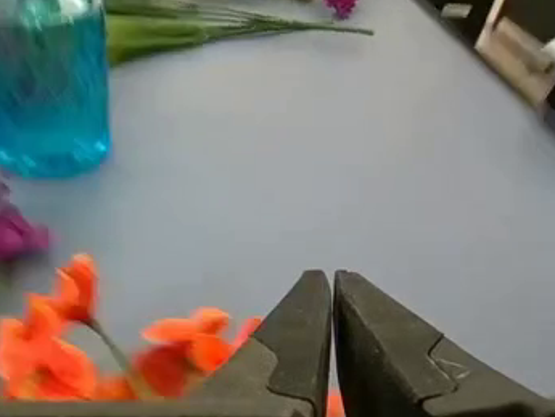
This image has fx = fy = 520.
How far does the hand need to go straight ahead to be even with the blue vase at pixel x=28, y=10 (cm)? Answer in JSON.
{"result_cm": 14}
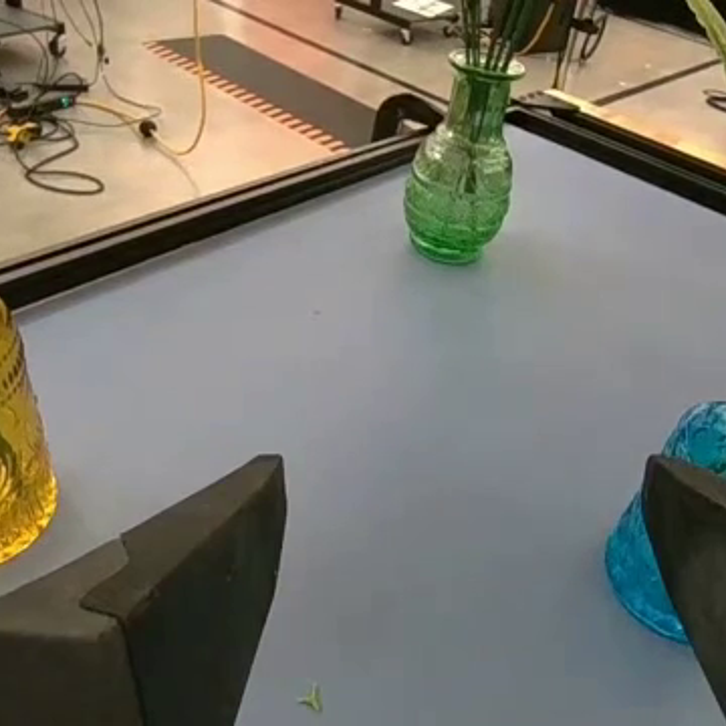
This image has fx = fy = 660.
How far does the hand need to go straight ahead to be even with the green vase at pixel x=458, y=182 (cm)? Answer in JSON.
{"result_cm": 36}
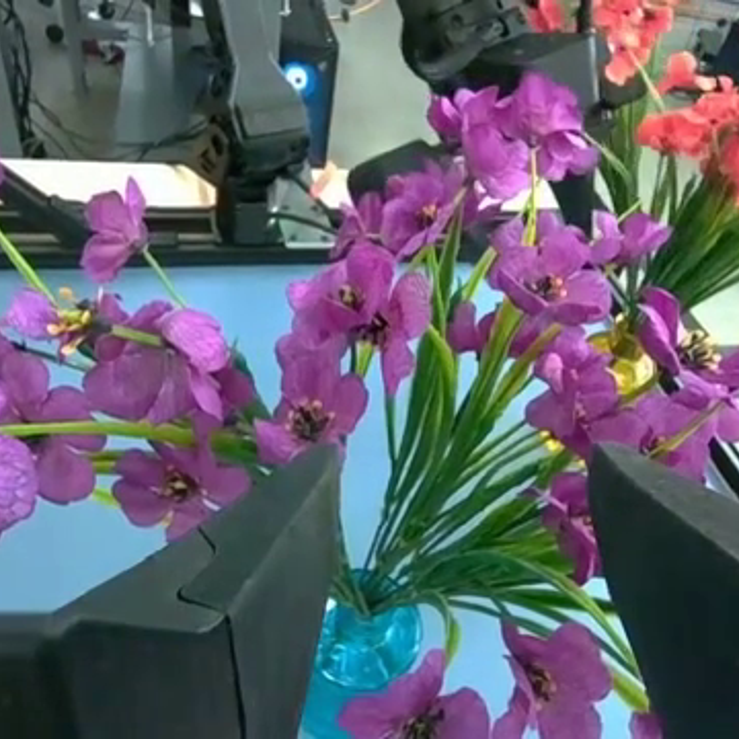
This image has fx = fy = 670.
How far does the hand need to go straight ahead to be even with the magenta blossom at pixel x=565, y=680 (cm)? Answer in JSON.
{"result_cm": 3}
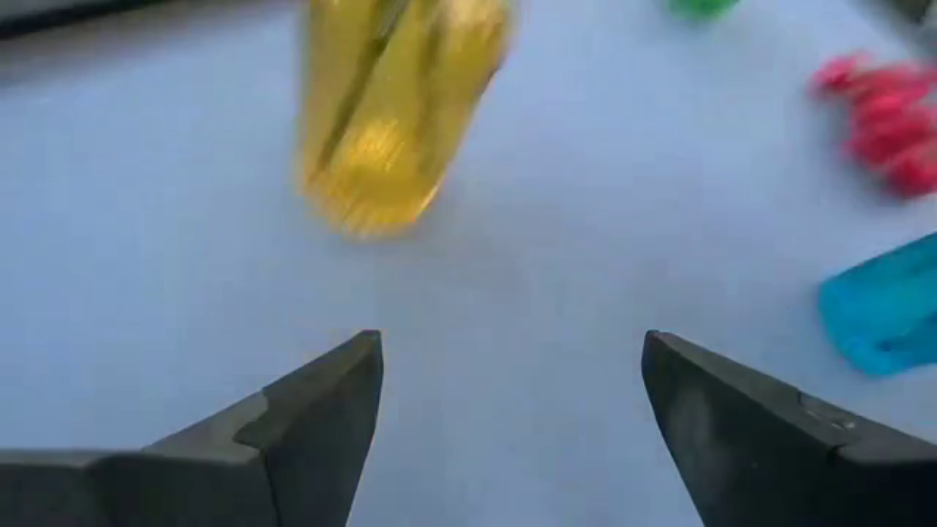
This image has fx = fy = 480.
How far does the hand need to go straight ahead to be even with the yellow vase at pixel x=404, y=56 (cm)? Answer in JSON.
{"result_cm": 5}
